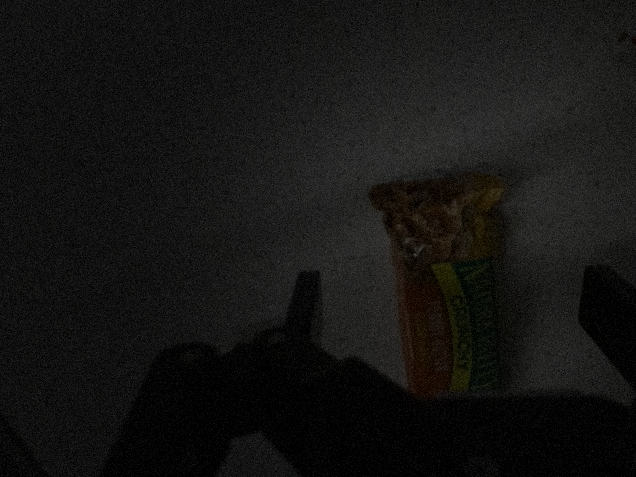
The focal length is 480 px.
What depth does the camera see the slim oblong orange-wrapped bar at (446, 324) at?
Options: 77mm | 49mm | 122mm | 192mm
192mm

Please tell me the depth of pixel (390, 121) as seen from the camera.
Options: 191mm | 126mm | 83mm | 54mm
191mm

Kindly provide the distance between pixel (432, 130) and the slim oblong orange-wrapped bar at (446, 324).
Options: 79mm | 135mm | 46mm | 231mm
79mm

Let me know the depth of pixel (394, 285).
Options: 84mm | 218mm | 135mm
218mm

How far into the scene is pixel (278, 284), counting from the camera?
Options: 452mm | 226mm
226mm

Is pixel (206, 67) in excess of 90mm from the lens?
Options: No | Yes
Yes

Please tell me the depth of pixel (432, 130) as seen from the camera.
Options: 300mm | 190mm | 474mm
190mm

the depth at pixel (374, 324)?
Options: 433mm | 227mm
227mm

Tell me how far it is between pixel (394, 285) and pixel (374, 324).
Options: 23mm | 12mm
23mm

